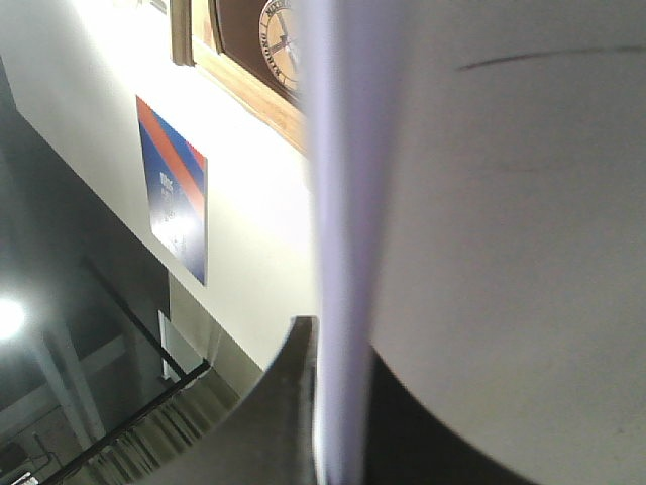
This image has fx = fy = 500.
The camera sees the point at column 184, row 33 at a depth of 1036 mm.
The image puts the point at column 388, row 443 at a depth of 68 mm.
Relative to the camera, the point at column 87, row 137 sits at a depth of 1764 mm.
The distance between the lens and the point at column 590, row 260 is 408 mm.
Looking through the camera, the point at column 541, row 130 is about 374 mm away.
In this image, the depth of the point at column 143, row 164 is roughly 1528 mm.
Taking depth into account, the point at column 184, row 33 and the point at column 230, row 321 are 933 mm apart.
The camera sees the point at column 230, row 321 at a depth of 1642 mm.
